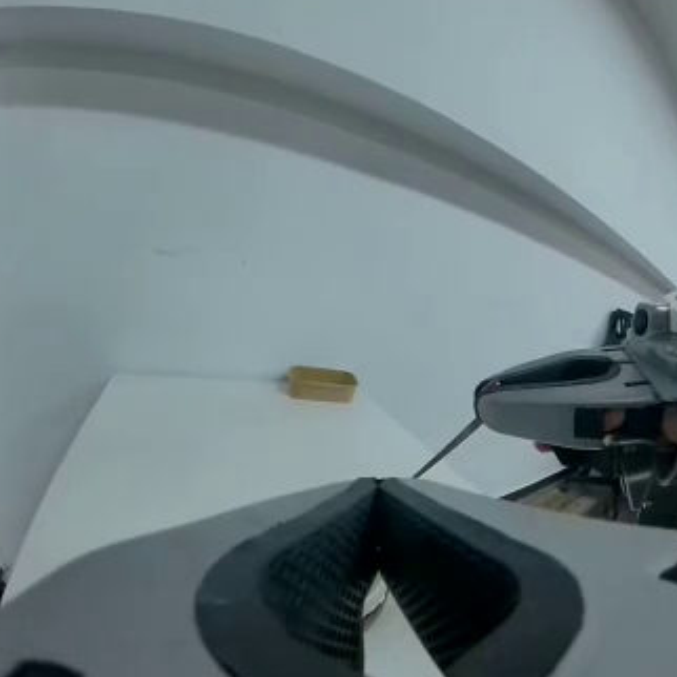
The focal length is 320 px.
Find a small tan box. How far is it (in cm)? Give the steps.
Location: (308, 381)
Edges: (288, 382), (357, 387)
Size in the image = sqrt((357 - 288)^2 + (387 - 382)^2) = 69 px
Physical size: about 16.5 cm
Distance = focal length * physical size / size in the image = 320 * 16.5 / 69 = 76.5 cm
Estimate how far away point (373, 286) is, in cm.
88.3
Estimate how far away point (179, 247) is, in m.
0.640
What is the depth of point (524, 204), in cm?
111.3
